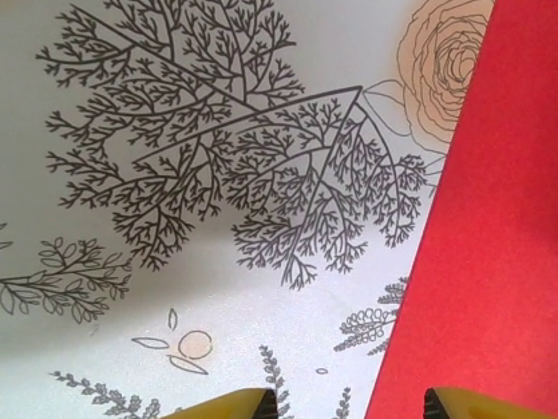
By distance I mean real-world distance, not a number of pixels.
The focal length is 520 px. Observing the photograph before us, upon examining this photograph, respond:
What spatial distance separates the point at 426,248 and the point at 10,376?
96 millimetres

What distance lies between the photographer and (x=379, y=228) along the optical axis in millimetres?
125

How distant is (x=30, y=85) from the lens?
3.79 inches

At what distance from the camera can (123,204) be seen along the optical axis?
4.19 inches

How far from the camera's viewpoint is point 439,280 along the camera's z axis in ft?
0.443

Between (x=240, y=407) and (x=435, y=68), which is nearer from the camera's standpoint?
(x=240, y=407)

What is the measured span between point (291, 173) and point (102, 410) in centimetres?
6.6

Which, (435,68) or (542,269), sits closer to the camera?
(435,68)

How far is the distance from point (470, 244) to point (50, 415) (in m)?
0.106

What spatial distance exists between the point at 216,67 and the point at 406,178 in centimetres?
5.1

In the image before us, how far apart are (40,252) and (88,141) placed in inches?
0.91

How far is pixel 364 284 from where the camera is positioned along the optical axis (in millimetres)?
129

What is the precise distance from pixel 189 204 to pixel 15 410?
2.14 inches

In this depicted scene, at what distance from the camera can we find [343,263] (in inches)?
4.92

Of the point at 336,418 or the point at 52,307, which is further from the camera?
the point at 336,418

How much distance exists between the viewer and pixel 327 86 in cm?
11.2

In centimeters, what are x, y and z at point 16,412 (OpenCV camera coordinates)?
(-5.3, 4.1, 11.1)

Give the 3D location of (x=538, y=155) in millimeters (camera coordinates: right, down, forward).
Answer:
(69, -14, 132)

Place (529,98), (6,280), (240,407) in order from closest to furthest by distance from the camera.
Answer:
(240,407) < (6,280) < (529,98)

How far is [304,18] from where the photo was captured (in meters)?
0.107

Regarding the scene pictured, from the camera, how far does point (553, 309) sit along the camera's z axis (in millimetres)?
144

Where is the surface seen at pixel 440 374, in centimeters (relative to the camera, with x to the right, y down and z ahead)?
(4.6, 4.7, 14.4)

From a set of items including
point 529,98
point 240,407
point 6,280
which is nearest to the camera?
point 240,407
